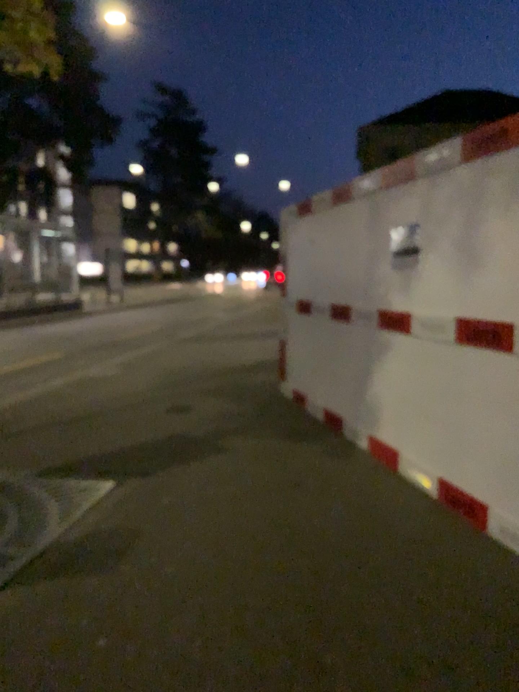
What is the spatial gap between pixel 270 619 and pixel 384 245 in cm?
271

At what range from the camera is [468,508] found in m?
3.24

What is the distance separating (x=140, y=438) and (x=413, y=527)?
2.58 m

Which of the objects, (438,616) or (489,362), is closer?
(438,616)

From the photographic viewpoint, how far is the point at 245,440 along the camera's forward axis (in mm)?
4902

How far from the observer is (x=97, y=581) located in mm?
2672

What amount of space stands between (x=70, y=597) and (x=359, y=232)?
325 centimetres

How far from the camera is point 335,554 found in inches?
114

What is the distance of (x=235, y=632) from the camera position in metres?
2.27

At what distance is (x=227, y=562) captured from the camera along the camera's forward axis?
283cm

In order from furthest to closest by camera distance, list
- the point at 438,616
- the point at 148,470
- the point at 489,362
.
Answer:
the point at 148,470
the point at 489,362
the point at 438,616

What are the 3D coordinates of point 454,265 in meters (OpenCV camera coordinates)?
(1.11, -0.42, 3.35)

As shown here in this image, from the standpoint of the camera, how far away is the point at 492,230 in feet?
9.87

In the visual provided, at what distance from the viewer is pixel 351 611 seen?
7.84 ft

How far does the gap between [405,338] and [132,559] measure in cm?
221

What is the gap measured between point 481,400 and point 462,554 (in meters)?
0.81

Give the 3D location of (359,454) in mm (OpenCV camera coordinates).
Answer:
(784, 897, 4562)

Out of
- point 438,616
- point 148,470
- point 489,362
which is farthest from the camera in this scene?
point 148,470

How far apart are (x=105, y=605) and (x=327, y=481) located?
6.00ft

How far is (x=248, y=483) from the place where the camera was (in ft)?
12.8

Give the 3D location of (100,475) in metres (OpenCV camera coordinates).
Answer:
(-1.10, 0.95, 4.08)
